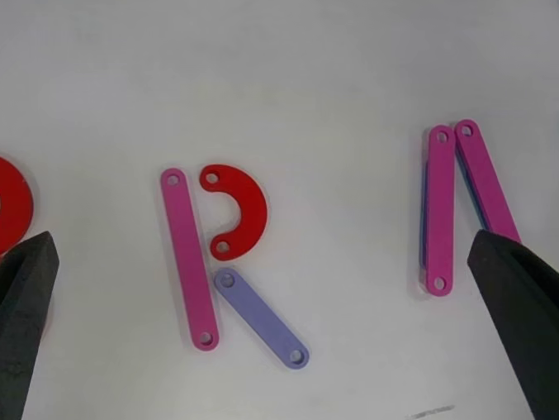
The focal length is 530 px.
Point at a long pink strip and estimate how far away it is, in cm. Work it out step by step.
Location: (440, 140)
Endpoints: (438, 295), (440, 125)
Size in the image = √((440 - 438)² + (295 - 125)²) = 170 px
Real size ≈ 13.1 cm
Distance from the camera = focal length × real size / size in the image = 530 × 13.1 / 170 = 40.8 cm
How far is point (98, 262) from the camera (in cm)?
36.4
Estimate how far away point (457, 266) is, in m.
0.400
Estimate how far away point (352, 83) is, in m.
0.412
